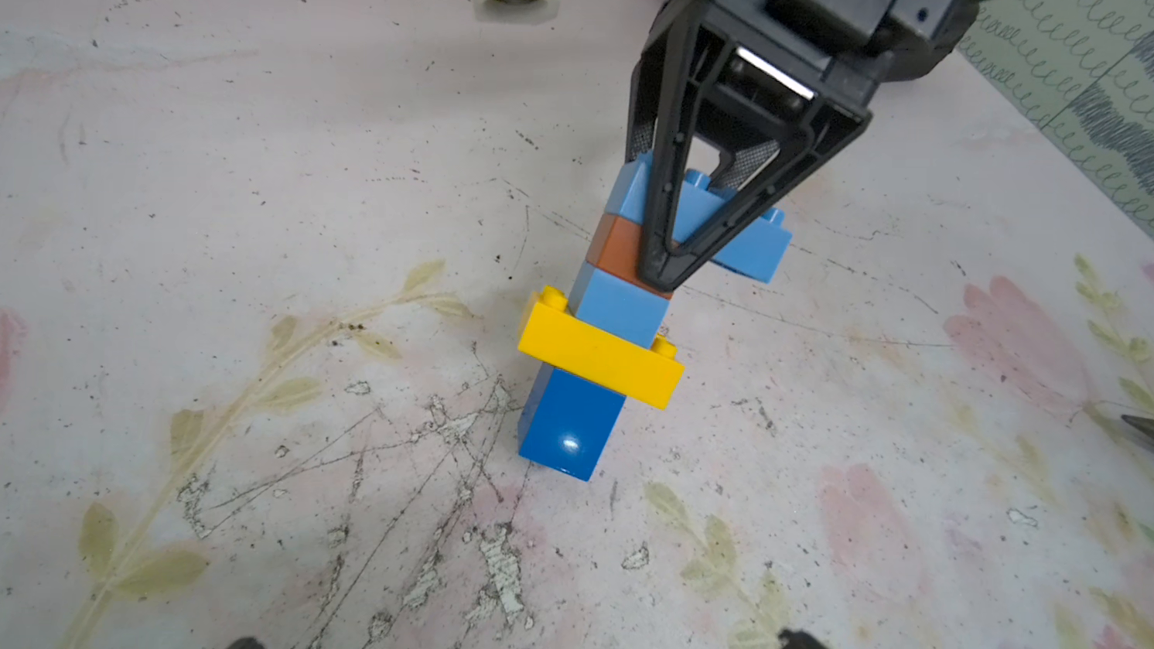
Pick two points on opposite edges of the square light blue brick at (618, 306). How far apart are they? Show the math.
Physical size ≈ 3.7 cm
Edge pixels: (572, 285), (660, 326)
Apparent size = √((660 − 572)² + (326 − 285)²) = 97 px
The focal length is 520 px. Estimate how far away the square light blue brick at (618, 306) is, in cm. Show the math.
Depth = focal length × physical size / apparent size = 520 × 3.7 / 97 = 19.8 cm
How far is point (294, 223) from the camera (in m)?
0.274
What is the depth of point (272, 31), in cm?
33.7
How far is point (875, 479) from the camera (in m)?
0.279
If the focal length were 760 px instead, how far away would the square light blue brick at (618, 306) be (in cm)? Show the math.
Depth = focal length × physical size / apparent size = 760 × 3.7 / 97 = 29.0 cm
